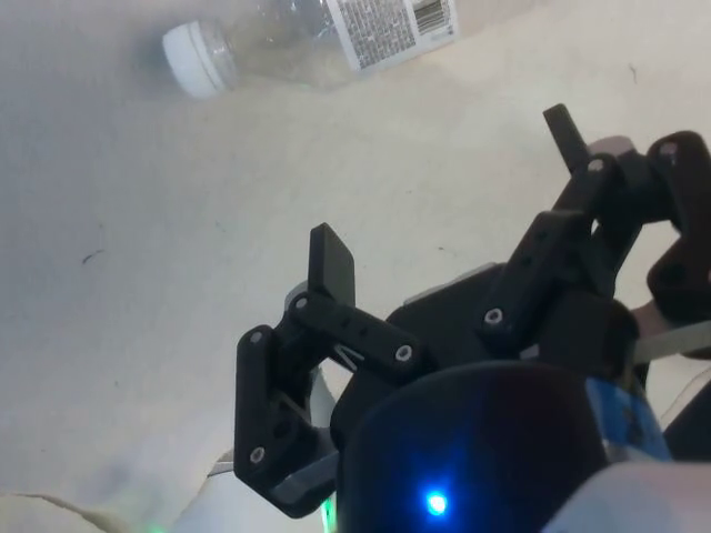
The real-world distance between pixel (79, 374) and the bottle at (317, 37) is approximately 29.5 cm.
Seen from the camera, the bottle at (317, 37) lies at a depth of 34.2 cm.
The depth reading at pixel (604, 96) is 40.4 cm.
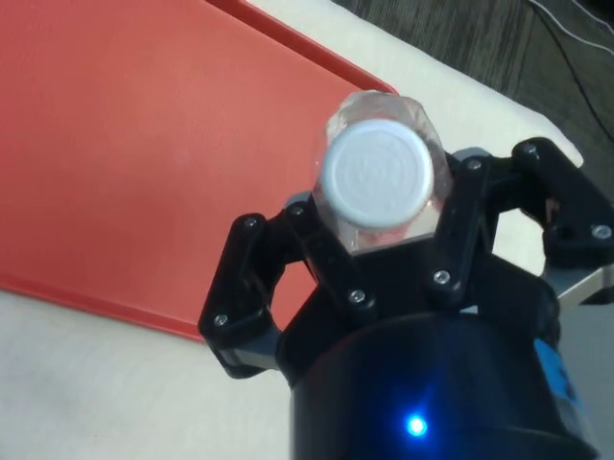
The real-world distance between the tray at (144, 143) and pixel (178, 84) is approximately 5.3 cm.
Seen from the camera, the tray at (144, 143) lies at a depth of 43.3 cm.
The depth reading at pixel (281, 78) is 48.4 cm.
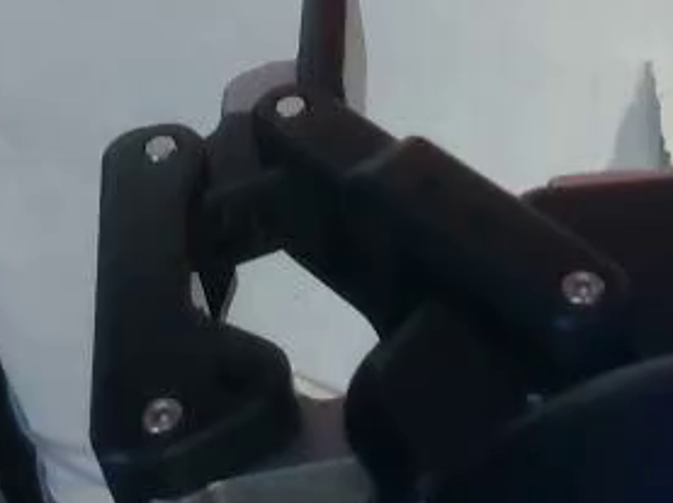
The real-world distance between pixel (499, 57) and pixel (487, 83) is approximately 1.8 cm.
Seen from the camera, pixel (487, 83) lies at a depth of 69.8 cm.
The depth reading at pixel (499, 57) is 68.5 cm.
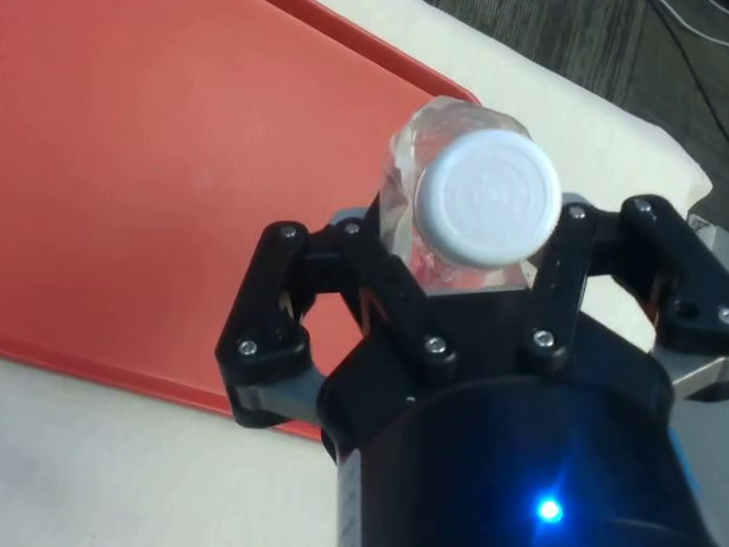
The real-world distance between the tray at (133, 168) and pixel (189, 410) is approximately 14.5 cm.
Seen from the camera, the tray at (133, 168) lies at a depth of 41.6 cm.
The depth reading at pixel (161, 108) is 42.4 cm.
